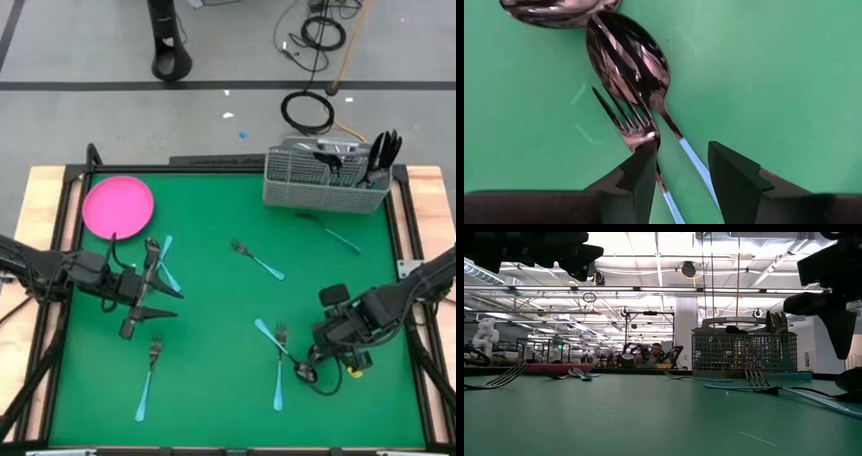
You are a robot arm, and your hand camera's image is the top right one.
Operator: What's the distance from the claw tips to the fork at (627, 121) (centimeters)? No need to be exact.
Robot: The fork at (627, 121) is 5 cm away.
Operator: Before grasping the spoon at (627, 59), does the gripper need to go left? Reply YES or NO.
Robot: YES
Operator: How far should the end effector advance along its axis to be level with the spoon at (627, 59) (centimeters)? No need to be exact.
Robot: 3 cm forward.
